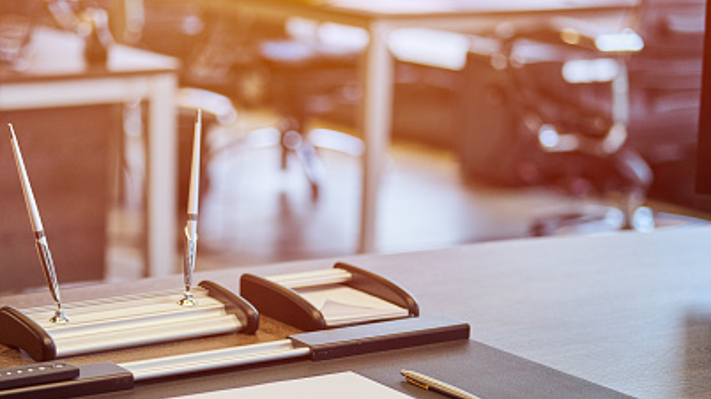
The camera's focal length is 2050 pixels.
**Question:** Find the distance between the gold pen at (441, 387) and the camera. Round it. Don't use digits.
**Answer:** Six feet.

